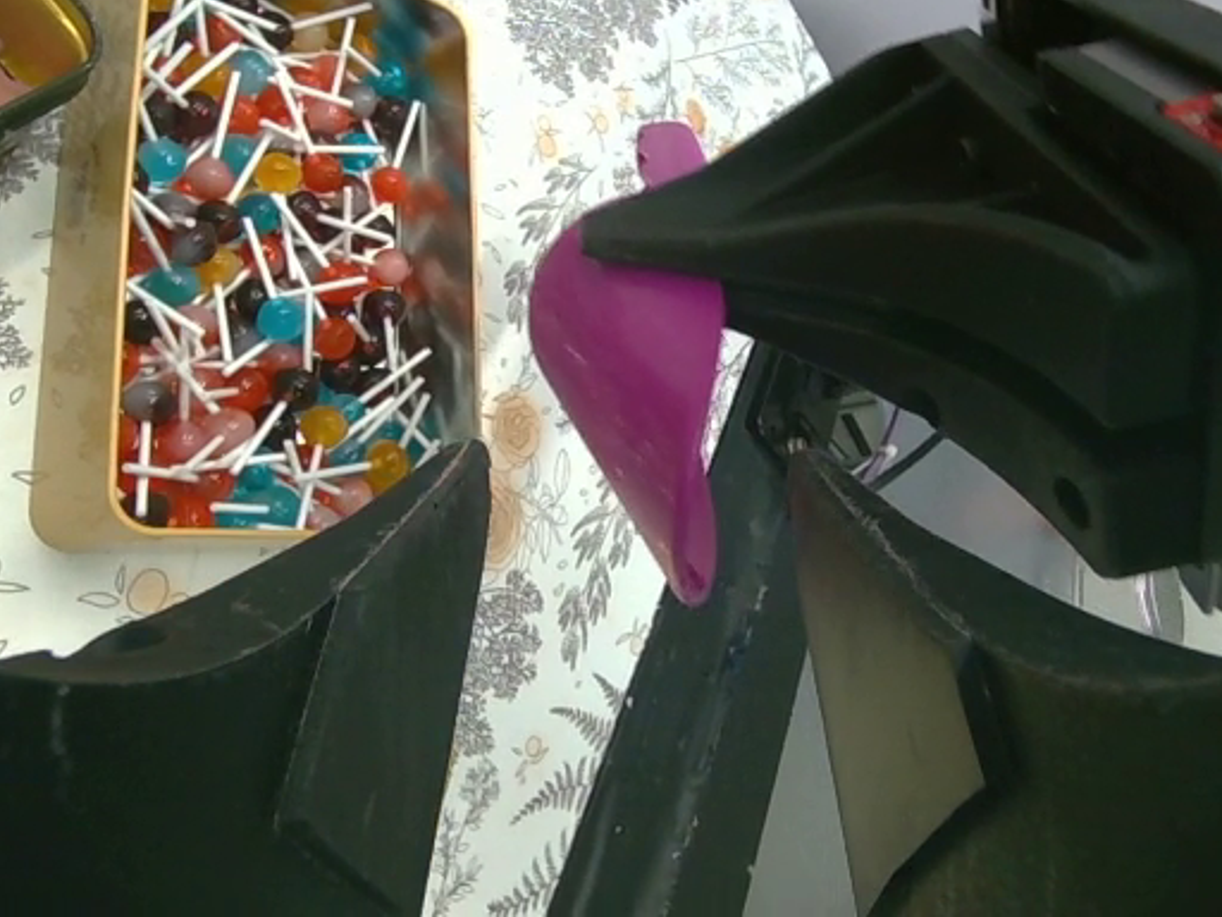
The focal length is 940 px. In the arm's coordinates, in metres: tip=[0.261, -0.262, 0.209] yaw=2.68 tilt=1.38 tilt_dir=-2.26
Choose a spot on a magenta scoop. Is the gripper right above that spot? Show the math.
Magenta scoop: pixel (624, 337)
Where the gripper would land: (636, 465)
Error right in the picture ≈ 0.014 m
Error up in the picture ≈ 0.032 m
Picture right, in the arm's axes = (cos(yaw), sin(yaw)) = (cos(2.68), sin(2.68)) = (-0.895, 0.445)
Picture up, in the arm's axes = (-sin(yaw), cos(yaw)) = (-0.445, -0.895)
Move = error right × picture right + error up × picture up = 0.014 × (-0.895, 0.445) + 0.032 × (-0.445, -0.895) = (-0.027, -0.022) m
New position = tip + move = (0.261, -0.262) + (-0.027, -0.022) = (0.234, -0.284) m
Distance to move = √((-0.027)² + (-0.022)²) = 0.035 m
Lined up (within 0.02 m)? 0.035 ≥ 0.02, so no
